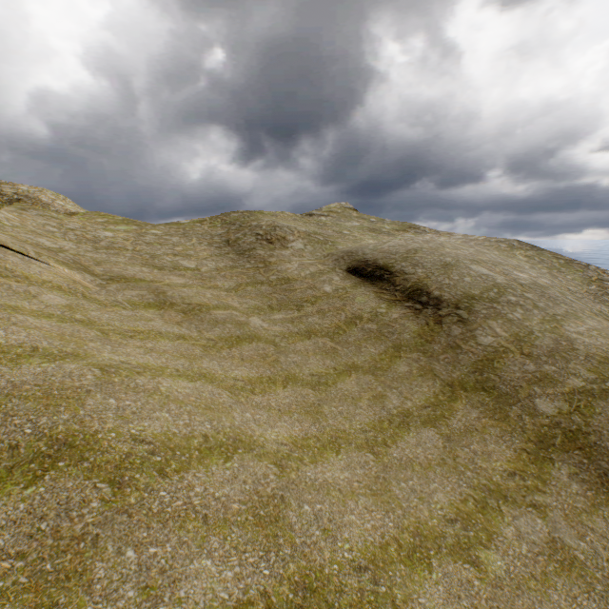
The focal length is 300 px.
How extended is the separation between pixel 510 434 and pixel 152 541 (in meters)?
10.9

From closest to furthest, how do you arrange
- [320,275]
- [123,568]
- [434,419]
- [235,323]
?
[123,568]
[434,419]
[235,323]
[320,275]

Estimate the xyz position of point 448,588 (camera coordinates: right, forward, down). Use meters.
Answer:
(2.83, 5.97, 5.57)

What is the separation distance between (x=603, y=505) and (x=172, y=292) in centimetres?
1756

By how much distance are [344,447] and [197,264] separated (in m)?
16.9

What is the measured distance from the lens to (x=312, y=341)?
48.0 ft

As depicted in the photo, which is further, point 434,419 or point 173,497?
point 434,419

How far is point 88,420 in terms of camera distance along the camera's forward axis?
5863 mm

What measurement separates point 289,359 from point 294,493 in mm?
6466

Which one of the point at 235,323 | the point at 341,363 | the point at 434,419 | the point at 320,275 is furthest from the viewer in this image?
the point at 320,275

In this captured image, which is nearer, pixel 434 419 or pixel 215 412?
pixel 215 412

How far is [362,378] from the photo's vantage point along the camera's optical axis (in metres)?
12.5

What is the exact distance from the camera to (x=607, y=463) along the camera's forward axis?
9.19 metres

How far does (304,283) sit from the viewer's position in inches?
806

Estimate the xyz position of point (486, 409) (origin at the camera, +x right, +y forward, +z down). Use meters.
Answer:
(6.72, 11.23, 3.88)

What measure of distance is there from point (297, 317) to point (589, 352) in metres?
13.3

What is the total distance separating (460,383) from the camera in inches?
487

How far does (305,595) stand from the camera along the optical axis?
4961 millimetres

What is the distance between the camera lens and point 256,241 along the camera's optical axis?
27.3 meters

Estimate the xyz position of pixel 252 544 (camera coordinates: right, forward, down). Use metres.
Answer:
(-0.90, 5.31, 4.19)

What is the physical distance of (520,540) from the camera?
24.3 ft

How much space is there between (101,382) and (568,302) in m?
25.7

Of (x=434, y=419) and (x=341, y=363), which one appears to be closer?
(x=434, y=419)
